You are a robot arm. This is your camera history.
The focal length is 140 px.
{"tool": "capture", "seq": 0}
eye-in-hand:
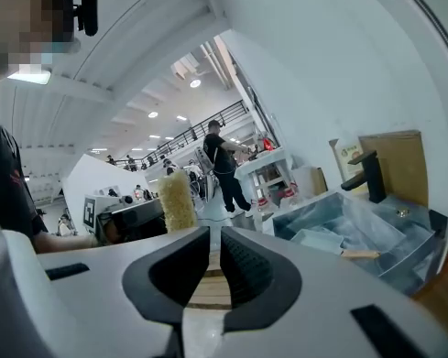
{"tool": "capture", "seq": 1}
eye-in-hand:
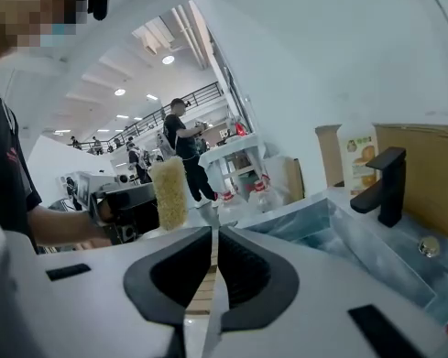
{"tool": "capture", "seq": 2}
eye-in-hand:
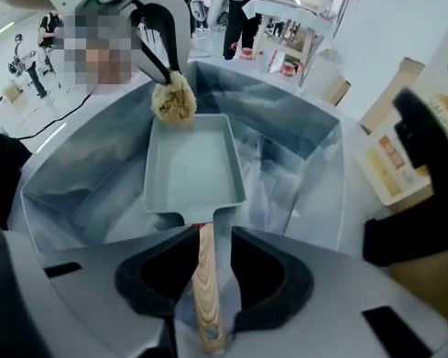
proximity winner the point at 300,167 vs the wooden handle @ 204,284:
The wooden handle @ 204,284
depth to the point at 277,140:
0.3 m
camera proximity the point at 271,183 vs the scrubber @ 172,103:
The scrubber @ 172,103
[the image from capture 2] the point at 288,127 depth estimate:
0.3 m
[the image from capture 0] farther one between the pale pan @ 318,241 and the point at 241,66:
The point at 241,66
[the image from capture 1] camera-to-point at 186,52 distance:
4.0 m
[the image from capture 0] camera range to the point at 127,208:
0.2 m
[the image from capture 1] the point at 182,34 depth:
3.2 m
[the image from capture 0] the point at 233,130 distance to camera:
6.0 m
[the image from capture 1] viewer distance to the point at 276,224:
0.5 m
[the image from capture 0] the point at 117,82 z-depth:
1.4 m
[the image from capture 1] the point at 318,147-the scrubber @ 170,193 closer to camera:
The scrubber @ 170,193
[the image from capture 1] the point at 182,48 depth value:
3.7 m
